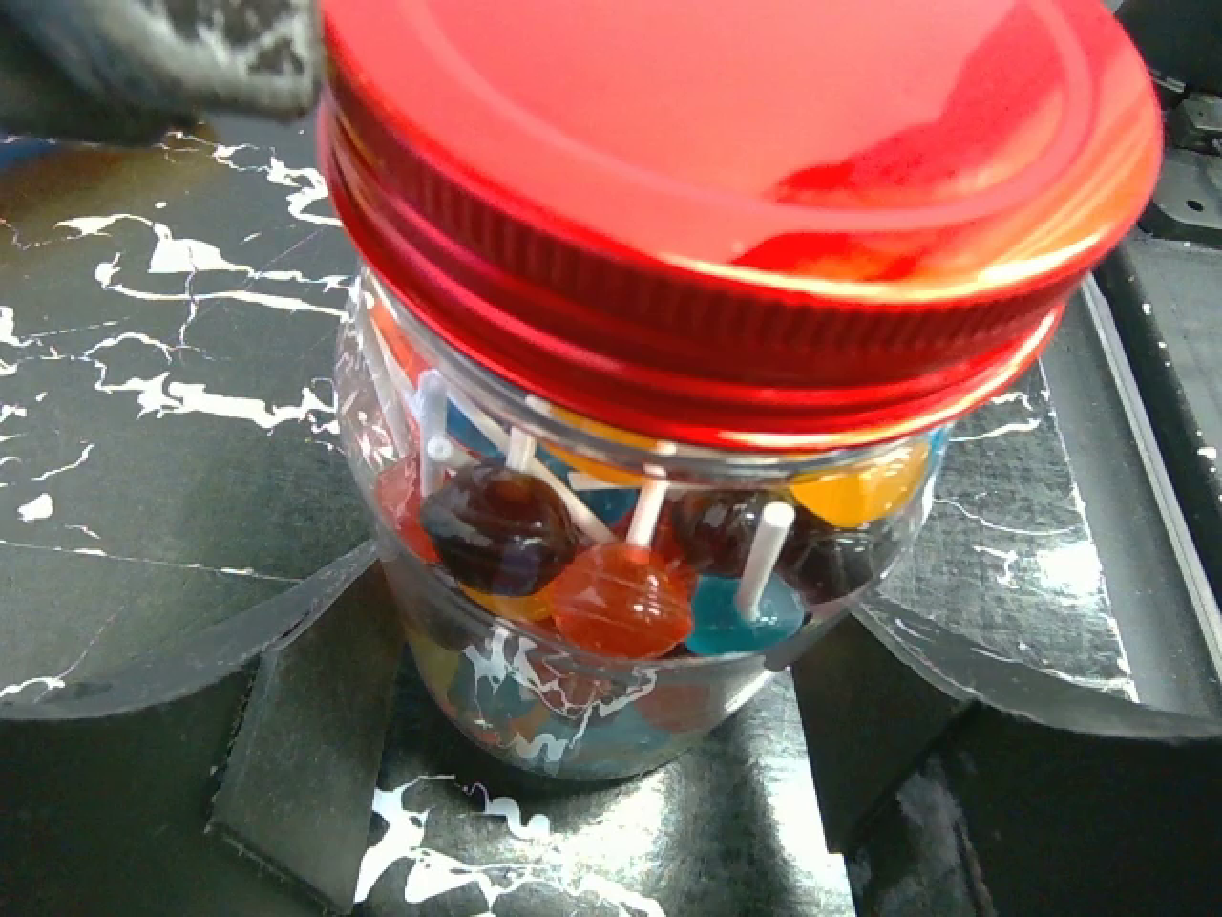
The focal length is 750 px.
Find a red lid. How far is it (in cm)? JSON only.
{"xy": [749, 224], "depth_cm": 4.7}
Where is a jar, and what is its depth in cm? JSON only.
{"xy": [684, 304], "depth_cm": 4.7}
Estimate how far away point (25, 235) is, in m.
0.20
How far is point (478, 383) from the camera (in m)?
0.06
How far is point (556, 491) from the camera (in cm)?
7.1
